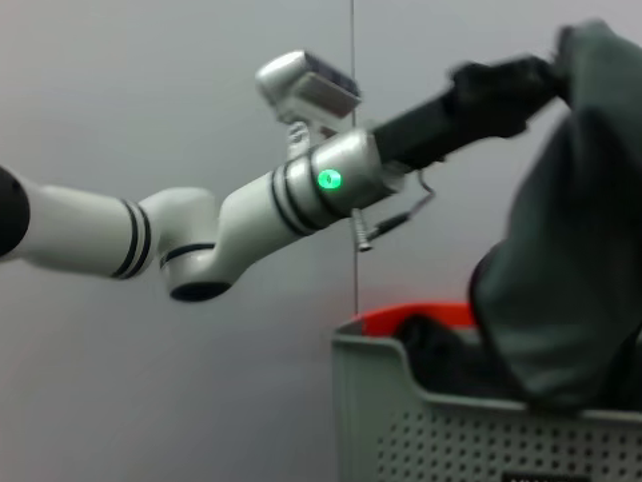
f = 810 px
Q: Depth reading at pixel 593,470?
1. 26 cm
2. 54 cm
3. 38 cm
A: 2
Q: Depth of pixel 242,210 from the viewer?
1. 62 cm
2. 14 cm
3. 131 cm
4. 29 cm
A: 1
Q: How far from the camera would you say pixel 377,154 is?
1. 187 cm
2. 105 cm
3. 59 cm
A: 3
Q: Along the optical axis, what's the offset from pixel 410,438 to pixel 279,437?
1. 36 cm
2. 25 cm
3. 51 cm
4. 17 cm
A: 2
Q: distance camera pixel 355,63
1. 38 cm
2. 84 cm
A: 2
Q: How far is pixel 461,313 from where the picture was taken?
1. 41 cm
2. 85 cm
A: 2
